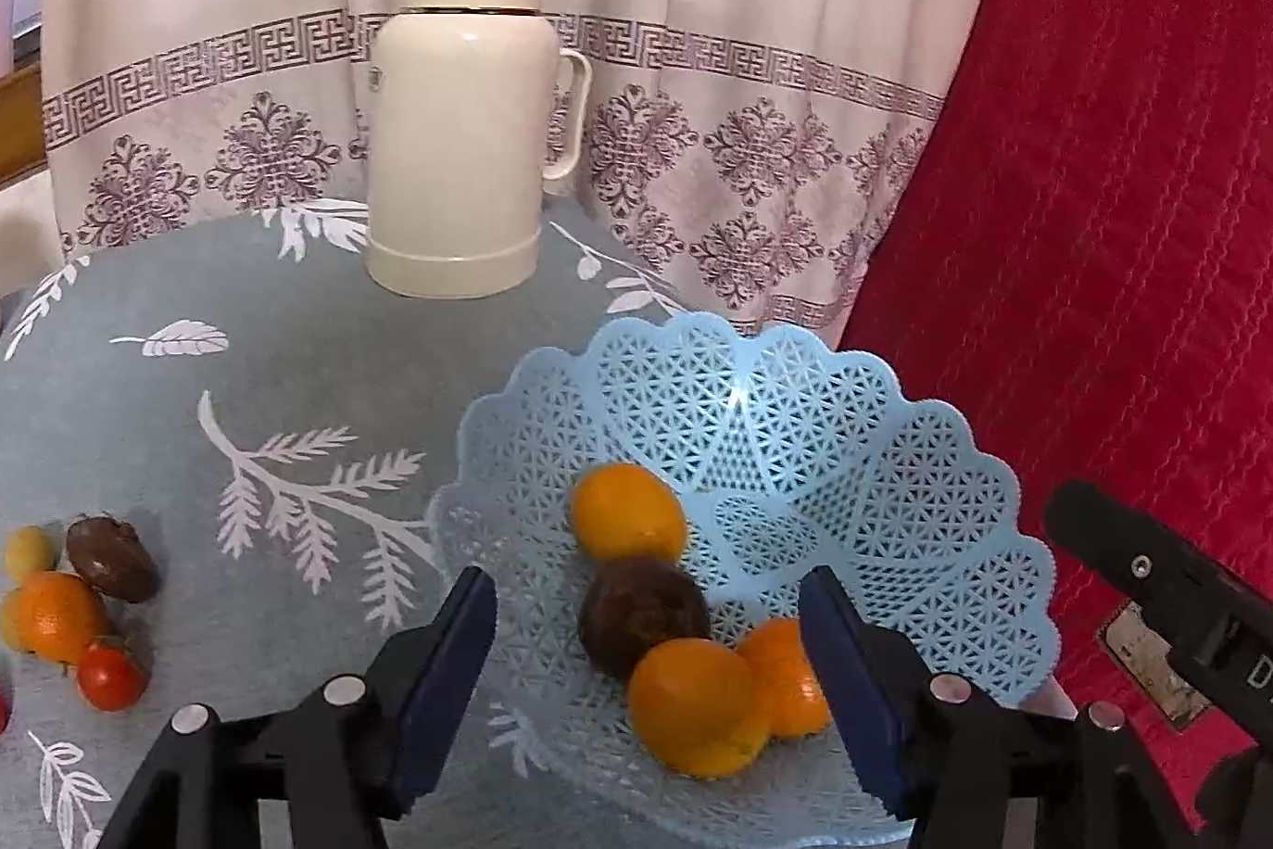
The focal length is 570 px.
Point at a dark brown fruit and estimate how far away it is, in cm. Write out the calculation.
Location: (640, 601)
Edges: (582, 641), (692, 580)
Size in the image = √((692 − 582)² + (641 − 580)²) = 126 px
True size ≈ 3.9 cm
Depth = focal length × true size / size in the image = 570 × 3.9 / 126 = 17.6 cm
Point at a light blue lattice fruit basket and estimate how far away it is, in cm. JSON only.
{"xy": [795, 455], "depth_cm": 25.5}
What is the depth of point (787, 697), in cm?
14.9
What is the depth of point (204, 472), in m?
0.201
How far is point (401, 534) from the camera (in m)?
0.205
